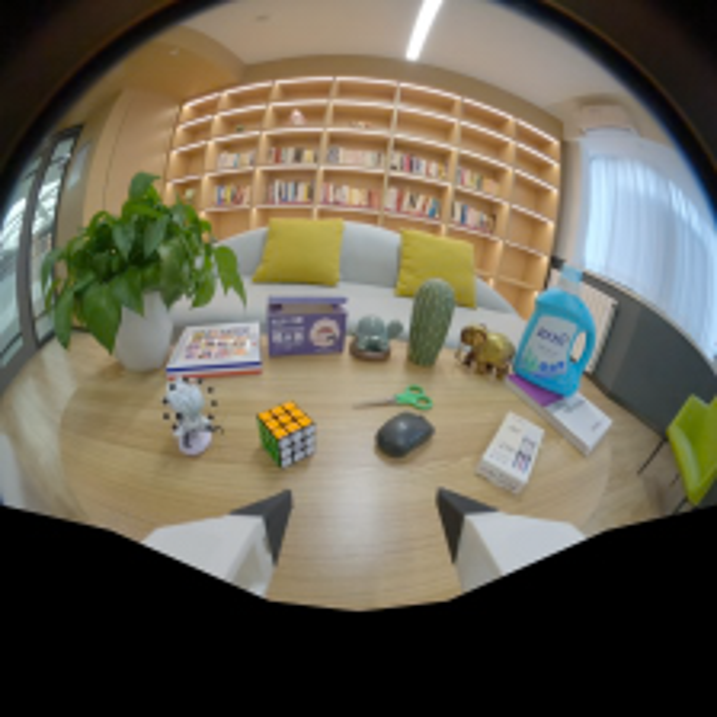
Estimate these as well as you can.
Measured across, the purple box comes to 15.3 centimeters.
The brown elephant figurine sits 55.2 centimeters from the camera.
By my estimate, the purple box is 53.3 centimeters from the camera.
